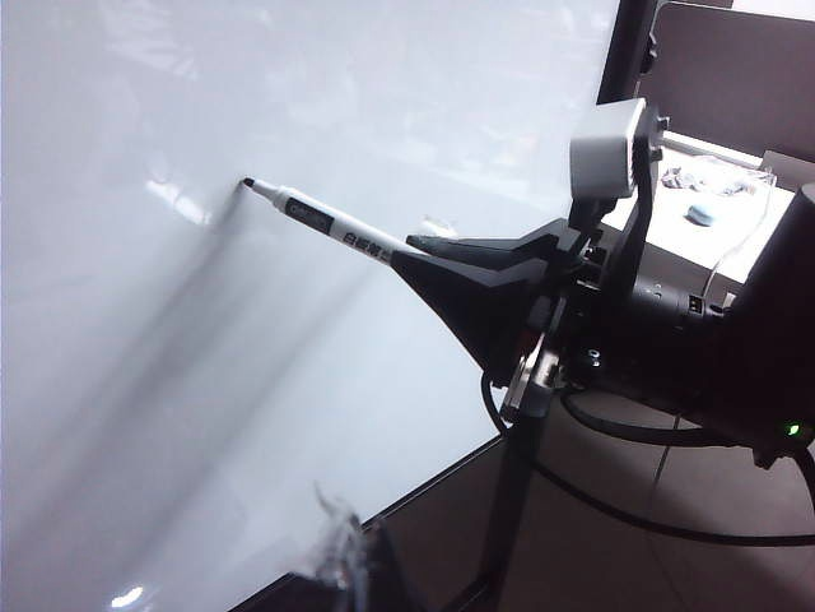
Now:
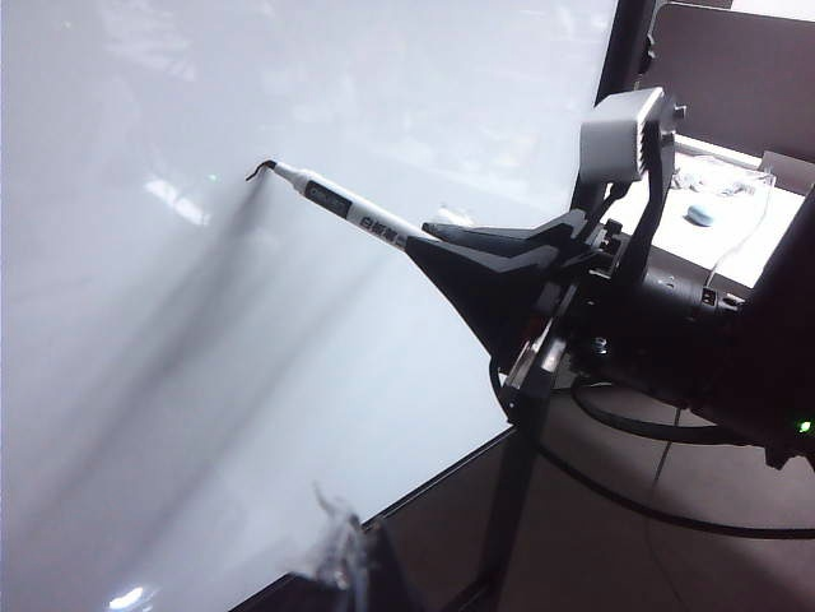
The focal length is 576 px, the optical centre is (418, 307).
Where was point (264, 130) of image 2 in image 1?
[263, 130]
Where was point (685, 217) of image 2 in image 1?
[686, 217]
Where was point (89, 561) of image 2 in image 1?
[89, 562]
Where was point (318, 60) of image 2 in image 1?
[318, 60]
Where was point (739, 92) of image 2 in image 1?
[740, 92]
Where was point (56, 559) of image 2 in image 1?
[56, 559]
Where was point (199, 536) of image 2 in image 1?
[198, 536]
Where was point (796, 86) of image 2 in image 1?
[797, 85]
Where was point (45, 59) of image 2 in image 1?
[44, 59]
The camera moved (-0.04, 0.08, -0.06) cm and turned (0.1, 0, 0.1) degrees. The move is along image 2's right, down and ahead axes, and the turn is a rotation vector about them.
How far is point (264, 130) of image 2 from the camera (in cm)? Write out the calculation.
Same point in image 1: (263, 130)
Lens distortion: small
With the camera's turn undone = (263, 130) rotated by (-0.1, 0, -0.1) degrees = (263, 131)
Shift in x = 263 − 264 = -1 px, too small to triangulate
Depth ≈ 31.8 cm
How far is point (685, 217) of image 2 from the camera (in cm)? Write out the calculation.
Same point in image 1: (686, 217)
Lens distortion: small
With the camera's turn undone = (686, 217) rotated by (-0.1, 0, -0.1) degrees = (686, 218)
Shift in x = 686 − 685 = 1 px, too small to triangulate
Depth ≈ 116.0 cm
